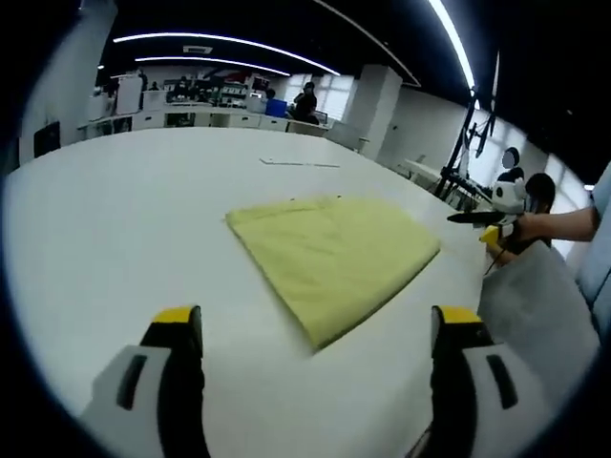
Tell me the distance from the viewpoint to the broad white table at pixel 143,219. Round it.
0.21 m
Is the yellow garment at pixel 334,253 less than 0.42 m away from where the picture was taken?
yep
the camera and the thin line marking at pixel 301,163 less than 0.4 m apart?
nope
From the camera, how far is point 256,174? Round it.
0.44 m
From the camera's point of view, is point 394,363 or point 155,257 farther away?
point 155,257
